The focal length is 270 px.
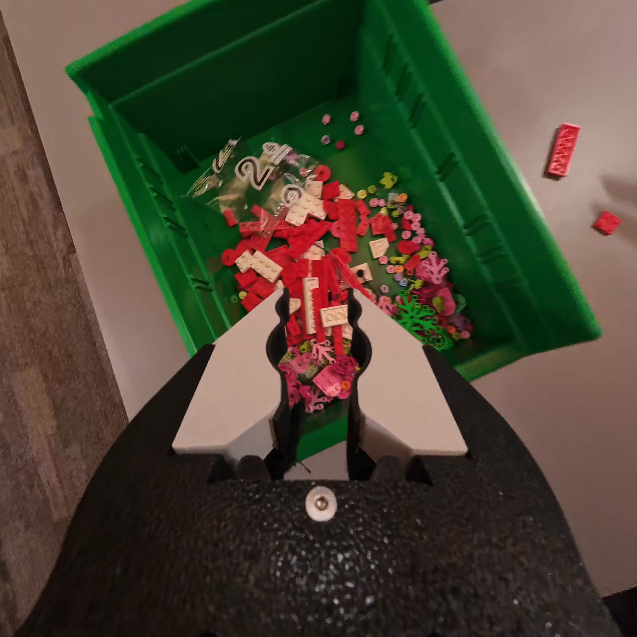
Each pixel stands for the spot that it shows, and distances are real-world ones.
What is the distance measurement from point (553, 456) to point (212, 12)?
0.428 meters

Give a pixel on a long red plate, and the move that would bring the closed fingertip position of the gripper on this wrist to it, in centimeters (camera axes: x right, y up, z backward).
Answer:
(562, 151), offset (22.6, 13.9, -9.5)

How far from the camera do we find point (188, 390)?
7.7cm

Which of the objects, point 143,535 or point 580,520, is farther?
point 580,520

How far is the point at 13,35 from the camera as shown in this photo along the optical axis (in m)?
0.274

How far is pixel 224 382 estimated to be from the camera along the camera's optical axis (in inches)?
3.13

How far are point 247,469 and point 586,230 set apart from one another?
1.134 feet

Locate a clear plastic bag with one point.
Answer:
(248, 179)

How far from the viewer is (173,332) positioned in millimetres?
257

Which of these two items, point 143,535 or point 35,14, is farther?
point 35,14

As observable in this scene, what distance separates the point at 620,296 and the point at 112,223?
486 mm

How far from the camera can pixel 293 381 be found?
0.242 m

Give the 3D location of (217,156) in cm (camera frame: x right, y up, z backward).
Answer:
(-9.4, 15.1, -24.9)

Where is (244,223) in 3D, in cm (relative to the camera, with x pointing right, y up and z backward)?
(-6.6, 8.4, -23.6)

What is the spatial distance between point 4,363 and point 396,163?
5.311ft

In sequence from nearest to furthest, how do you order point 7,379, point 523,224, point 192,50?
point 523,224 → point 192,50 → point 7,379

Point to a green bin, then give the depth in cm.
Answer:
[241, 79], 20.8 cm

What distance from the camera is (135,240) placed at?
0.262 metres

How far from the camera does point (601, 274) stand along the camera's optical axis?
0.246 metres

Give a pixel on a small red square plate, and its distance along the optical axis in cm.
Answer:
[606,223], 24.5 cm

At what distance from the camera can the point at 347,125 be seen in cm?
25.7
